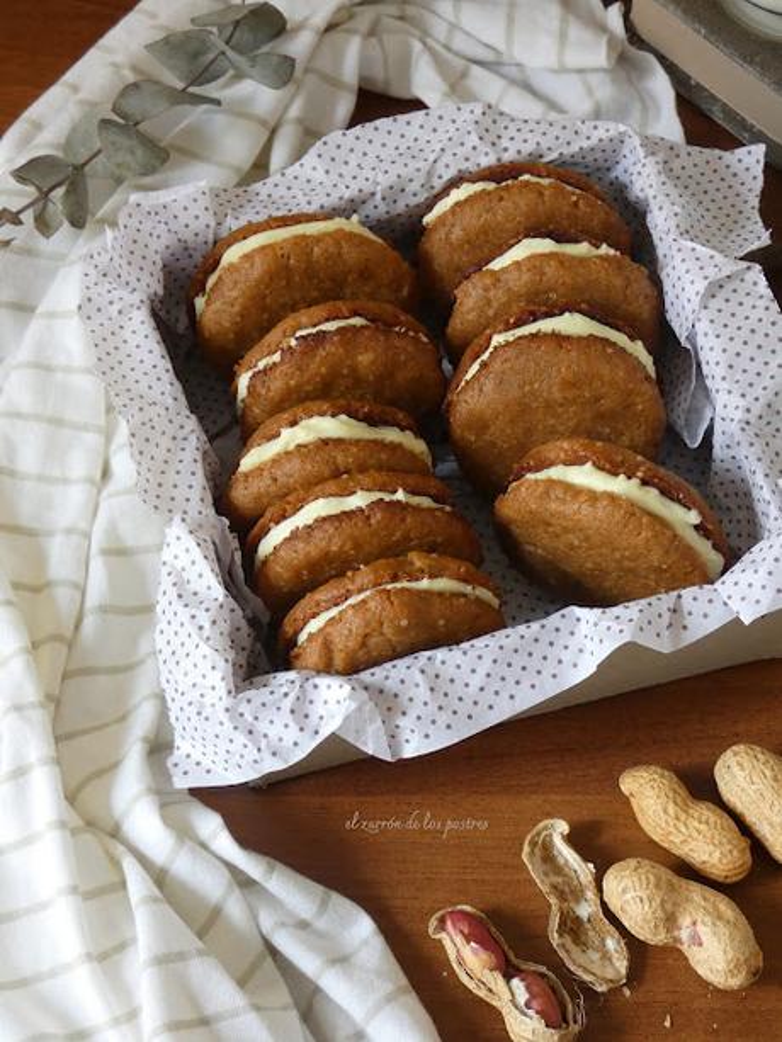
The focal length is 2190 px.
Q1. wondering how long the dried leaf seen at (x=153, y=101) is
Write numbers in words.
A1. Thirty-one millimetres.

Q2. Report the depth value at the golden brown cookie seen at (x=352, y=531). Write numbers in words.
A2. Five hundred thirty-four millimetres.

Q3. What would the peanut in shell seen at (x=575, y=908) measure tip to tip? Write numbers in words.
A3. Forty-three millimetres.

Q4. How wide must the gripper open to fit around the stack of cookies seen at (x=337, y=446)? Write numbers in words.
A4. Fifty-six millimetres.

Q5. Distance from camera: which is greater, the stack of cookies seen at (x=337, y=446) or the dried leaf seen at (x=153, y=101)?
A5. The dried leaf.

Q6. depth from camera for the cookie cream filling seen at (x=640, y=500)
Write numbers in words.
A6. Five hundred thirty-one millimetres.

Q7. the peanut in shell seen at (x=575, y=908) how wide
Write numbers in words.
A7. Thirteen millimetres.

